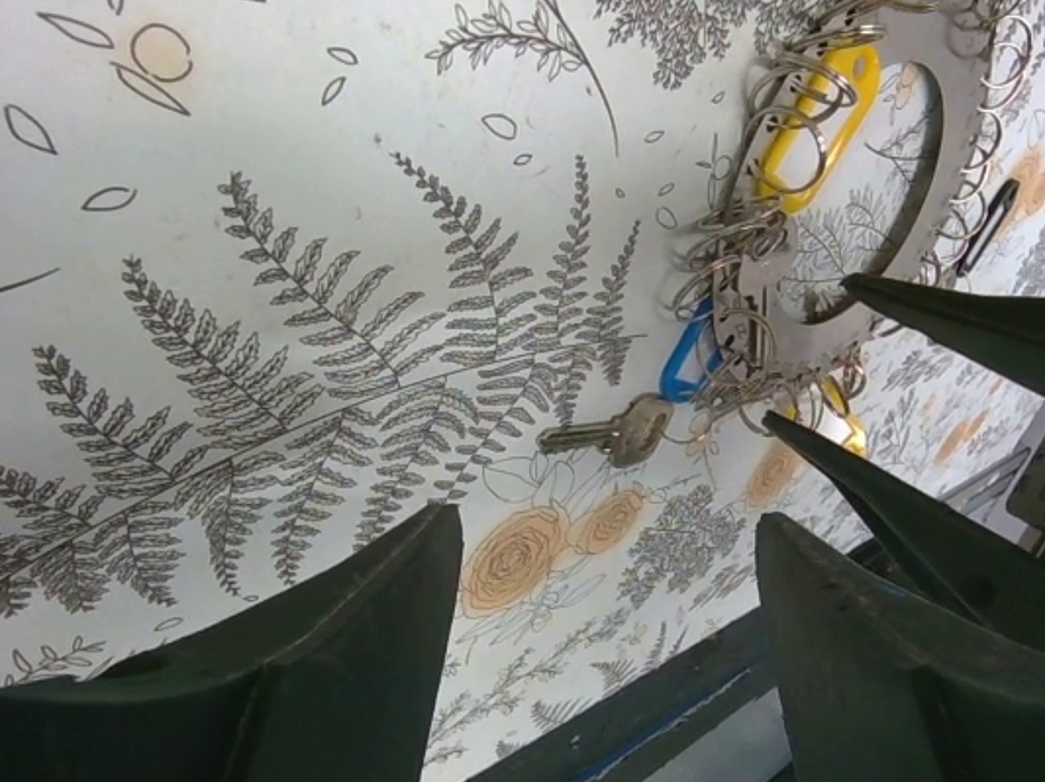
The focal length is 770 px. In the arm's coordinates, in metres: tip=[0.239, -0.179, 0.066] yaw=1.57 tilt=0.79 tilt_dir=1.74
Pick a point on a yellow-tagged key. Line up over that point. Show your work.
Yellow-tagged key: at (855, 65)
Where the gripper would land: (451, 400)
Gap right in the image ~ 0.129 m
Gap up in the image ~ 0.047 m
Image right, in the arm's axes = (cos(yaw), sin(yaw)) = (cos(1.57), sin(1.57)) = (0.001, 1.000)
Image up, in the arm's axes = (-sin(yaw), cos(yaw)) = (-1.000, 0.001)
Move = gap right * image right + gap up * image up = 0.129 * (0.001, 1.000) + 0.047 * (-1.000, 0.001) = (-0.047, 0.129) m
New position = tip + move = (0.239, -0.179) + (-0.047, 0.129) = (0.192, -0.050) m
Distance to move = sqrt((-0.047)**2 + 0.129**2) = 0.137 m
Lined up before the move (within 0.02 m)? 0.137 >= 0.02, so no
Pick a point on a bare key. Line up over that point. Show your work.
Bare key: at (630, 438)
Where the gripper would land: (451, 400)
Gap right in the image ~ 0.056 m
Gap up in the image ~ -0.048 m
Image right, in the arm's axes = (cos(yaw), sin(yaw)) = (cos(1.57), sin(1.57)) = (0.001, 1.000)
Image up, in the arm's axes = (-sin(yaw), cos(yaw)) = (-1.000, 0.001)
Move = gap right * image right + gap up * image up = 0.056 * (0.001, 1.000) + (-0.048) * (-1.000, 0.001) = (0.048, 0.056) m
New position = tip + move = (0.239, -0.179) + (0.048, 0.056) = (0.287, -0.123) m
Distance to move = sqrt(0.048**2 + 0.056**2) = 0.074 m
Lined up before the move (within 0.02 m)? 0.074 >= 0.02, so no
